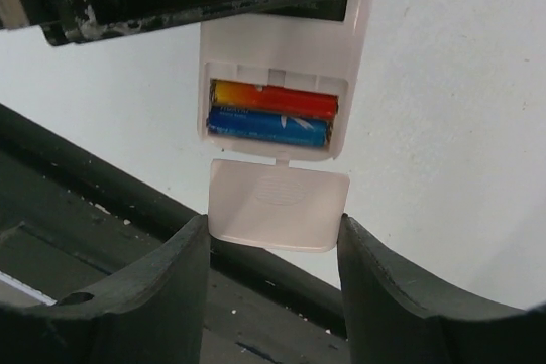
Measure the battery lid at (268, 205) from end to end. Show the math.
True size ≈ 5.0 cm
Edges: (209, 200), (342, 213)
Size in the image = √((342 - 209)² + (213 - 200)²) = 134 px
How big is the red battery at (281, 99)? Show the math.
True size ≈ 4.3 cm
Edges: (212, 90), (337, 108)
Size in the image = √((337 - 212)² + (108 - 90)²) = 126 px
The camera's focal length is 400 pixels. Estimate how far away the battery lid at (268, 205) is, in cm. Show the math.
Distance from the camera = focal length × true size / size in the image = 400 × 5.0 / 134 = 14.9 cm
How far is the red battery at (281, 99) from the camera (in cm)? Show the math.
Distance from the camera = focal length × true size / size in the image = 400 × 4.3 / 126 = 13.7 cm
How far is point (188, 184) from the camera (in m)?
0.340
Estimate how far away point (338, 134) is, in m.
0.136
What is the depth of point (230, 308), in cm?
37.4
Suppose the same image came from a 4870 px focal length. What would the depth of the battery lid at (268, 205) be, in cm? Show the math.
Distance from the camera = focal length × true size / size in the image = 4870 × 5.0 / 134 = 181.7 cm
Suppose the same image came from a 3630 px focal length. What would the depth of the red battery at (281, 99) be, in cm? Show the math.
Distance from the camera = focal length × true size / size in the image = 3630 × 4.3 / 126 = 123.9 cm
